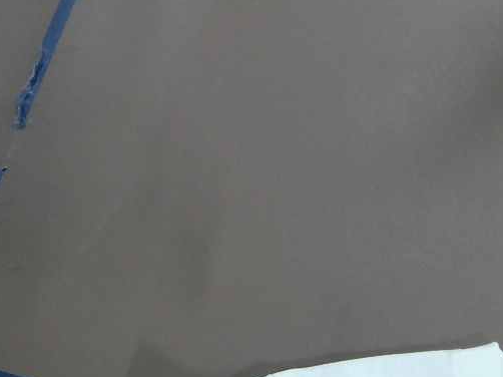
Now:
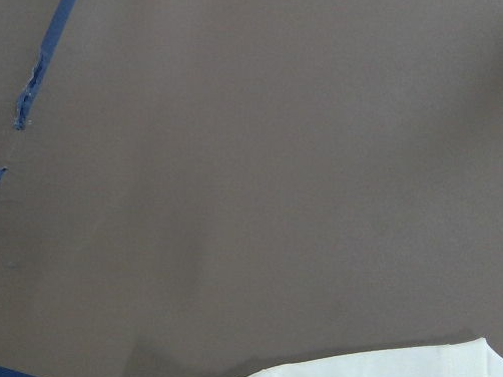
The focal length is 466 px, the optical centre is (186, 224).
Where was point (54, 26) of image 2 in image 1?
[55, 23]
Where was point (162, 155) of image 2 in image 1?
[166, 155]
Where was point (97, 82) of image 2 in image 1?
[99, 80]
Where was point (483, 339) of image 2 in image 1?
[495, 344]
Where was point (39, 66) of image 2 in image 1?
[40, 64]
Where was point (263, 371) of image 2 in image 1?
[269, 376]
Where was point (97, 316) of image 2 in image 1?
[99, 319]
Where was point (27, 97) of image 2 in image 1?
[28, 96]
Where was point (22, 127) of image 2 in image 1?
[23, 126]
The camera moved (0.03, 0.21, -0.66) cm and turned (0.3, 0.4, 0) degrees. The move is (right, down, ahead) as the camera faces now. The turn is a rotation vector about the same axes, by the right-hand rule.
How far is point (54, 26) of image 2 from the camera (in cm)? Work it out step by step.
In image 1: (55, 23)
Lens distortion: small
With the camera's turn undone = (55, 23) rotated by (-0.3, -0.4, 0) degrees = (52, 25)
Shift in x = 52 − 54 = -2 px, too small to triangulate
Depth by eye ≈ 32.1 cm
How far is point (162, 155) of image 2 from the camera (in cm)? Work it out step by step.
In image 1: (166, 155)
Lens distortion: small
With the camera's turn undone = (166, 155) rotated by (-0.3, -0.4, 0) degrees = (163, 157)
Shift in y = 157 − 155 = 2 px, too small to triangulate
Depth by eye ≈ 30.0 cm
